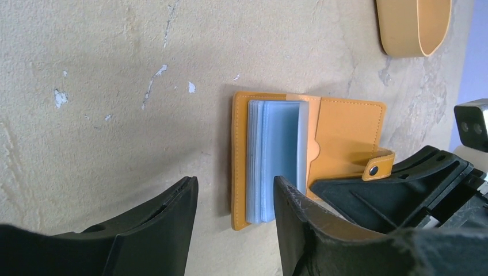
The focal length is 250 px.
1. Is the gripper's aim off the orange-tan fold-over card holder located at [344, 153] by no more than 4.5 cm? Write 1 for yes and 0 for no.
0
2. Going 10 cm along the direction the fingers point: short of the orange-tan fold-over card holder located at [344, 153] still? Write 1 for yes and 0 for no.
0
